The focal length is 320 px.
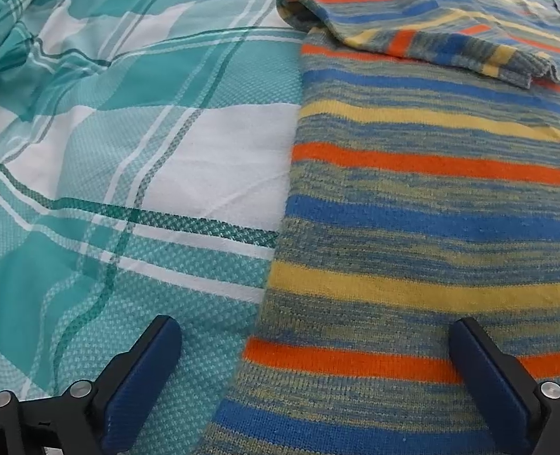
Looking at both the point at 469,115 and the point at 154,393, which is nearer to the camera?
the point at 154,393

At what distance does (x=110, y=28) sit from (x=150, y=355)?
0.370 metres

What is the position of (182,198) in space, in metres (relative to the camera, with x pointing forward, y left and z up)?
(0.137, 0.043, 0.013)

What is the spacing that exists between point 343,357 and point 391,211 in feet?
0.178

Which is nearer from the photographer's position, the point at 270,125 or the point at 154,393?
the point at 154,393

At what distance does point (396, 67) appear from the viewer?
0.513 ft

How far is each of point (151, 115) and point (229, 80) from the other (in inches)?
2.06

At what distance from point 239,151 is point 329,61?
0.078m

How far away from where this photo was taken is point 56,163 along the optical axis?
0.604 ft

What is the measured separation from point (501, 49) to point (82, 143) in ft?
0.878

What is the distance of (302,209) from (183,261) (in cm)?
4.9

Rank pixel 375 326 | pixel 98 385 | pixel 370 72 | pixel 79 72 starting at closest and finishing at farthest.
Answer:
pixel 98 385, pixel 375 326, pixel 370 72, pixel 79 72

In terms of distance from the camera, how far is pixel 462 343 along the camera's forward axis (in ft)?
0.266

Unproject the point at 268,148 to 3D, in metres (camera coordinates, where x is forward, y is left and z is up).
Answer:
(0.143, 0.005, 0.036)

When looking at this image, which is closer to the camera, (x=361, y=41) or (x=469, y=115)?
(x=469, y=115)

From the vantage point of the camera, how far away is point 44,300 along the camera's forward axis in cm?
11.3

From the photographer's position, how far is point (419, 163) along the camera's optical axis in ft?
0.397

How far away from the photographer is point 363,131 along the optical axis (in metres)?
0.135

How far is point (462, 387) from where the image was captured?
0.257 ft

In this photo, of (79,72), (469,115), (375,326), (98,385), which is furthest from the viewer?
(79,72)

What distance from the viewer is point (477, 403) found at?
6.9 cm

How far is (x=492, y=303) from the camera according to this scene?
8.8 centimetres

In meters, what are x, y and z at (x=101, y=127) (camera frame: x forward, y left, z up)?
(0.188, 0.122, 0.066)
